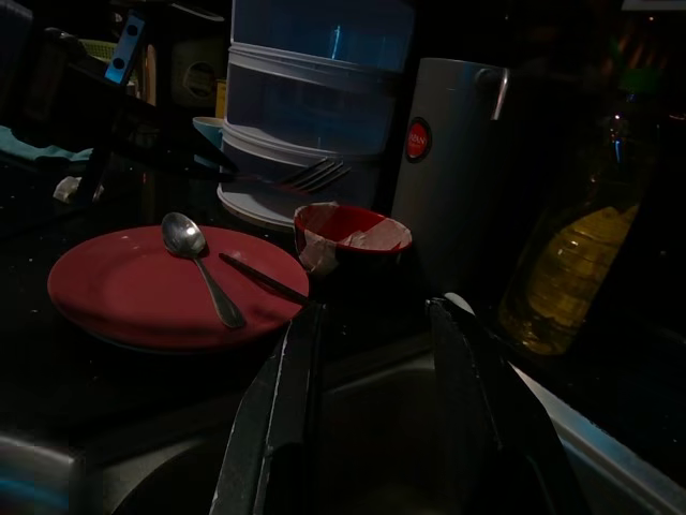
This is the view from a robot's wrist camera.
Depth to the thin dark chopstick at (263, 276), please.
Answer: 443 millimeters
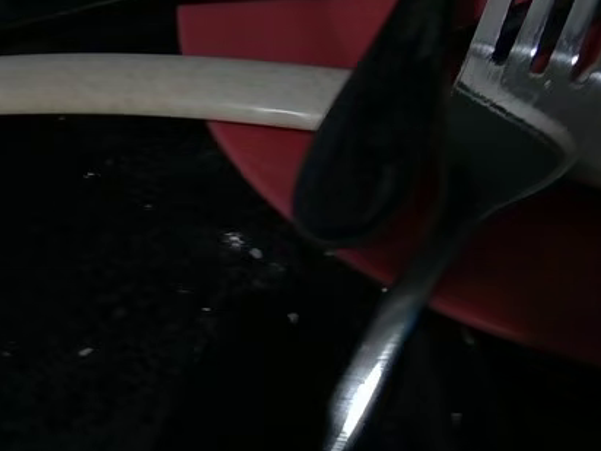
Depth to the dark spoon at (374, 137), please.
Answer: 92 millimeters
